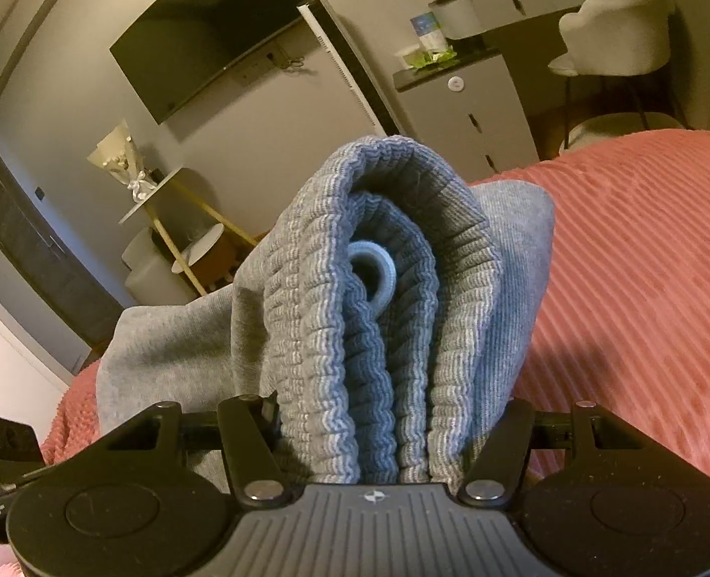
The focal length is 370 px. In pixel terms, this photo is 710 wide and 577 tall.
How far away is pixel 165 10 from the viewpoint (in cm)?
123.6

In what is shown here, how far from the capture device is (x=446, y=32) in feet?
3.862

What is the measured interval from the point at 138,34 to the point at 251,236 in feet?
4.323

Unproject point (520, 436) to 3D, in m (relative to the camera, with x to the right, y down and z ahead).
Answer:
(0.036, 0.033, 0.073)

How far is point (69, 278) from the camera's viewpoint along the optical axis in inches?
95.28

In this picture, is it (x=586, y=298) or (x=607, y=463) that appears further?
(x=586, y=298)

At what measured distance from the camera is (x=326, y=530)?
4.8 cm

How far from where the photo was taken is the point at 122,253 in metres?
2.237

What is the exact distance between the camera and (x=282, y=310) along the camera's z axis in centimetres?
8.6

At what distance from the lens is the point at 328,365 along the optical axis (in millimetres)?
77

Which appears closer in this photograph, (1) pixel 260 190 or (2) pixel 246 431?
(2) pixel 246 431

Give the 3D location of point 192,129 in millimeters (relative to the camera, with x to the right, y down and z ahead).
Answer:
(-852, -822, 1705)

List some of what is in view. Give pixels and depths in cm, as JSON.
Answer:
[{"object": "ribbed waistband", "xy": [409, 353], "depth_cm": 9.4}, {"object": "pale drawstring eyelet", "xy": [376, 274], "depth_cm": 9.6}, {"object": "pink ribbed bed", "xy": [672, 263], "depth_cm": 26.7}]

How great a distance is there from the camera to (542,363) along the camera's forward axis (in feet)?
0.940

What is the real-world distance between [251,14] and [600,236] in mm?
1644

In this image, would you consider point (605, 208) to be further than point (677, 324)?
Yes

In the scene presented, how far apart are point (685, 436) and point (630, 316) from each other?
0.121 meters

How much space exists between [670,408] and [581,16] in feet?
3.704
